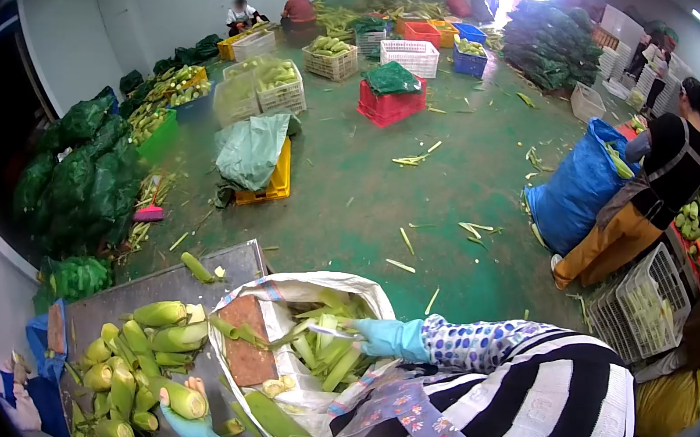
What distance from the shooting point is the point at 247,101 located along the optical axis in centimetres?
236.0

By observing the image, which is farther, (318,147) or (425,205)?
(318,147)

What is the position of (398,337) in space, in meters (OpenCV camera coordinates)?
(0.090, 0.229, 0.478)

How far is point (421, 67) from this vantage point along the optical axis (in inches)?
112.51

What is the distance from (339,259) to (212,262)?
90.9 cm

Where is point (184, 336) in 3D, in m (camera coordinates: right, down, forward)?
(-0.450, 0.326, 0.584)

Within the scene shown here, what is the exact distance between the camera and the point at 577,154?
1214 millimetres

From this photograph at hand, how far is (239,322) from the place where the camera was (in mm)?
623

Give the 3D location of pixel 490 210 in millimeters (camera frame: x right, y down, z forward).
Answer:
(1017, -50, 1766)

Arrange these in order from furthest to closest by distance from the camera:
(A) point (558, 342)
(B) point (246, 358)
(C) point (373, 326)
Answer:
(B) point (246, 358), (C) point (373, 326), (A) point (558, 342)

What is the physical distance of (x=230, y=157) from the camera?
1735 mm

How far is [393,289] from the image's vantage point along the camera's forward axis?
5.002 feet

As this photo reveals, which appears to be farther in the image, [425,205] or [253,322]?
[425,205]

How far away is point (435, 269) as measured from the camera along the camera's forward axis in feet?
5.057

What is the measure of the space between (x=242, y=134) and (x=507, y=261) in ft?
6.788

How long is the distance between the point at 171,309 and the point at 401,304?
1210 mm

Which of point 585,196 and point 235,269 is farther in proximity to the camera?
point 585,196

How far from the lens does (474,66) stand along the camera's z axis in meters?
2.875

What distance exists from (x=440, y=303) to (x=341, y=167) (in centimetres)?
122.5

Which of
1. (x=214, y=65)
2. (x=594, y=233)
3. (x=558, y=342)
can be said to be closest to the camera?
(x=558, y=342)

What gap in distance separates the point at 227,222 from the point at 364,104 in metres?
1.582

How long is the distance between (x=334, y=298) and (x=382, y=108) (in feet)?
6.006

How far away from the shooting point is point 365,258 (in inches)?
62.68
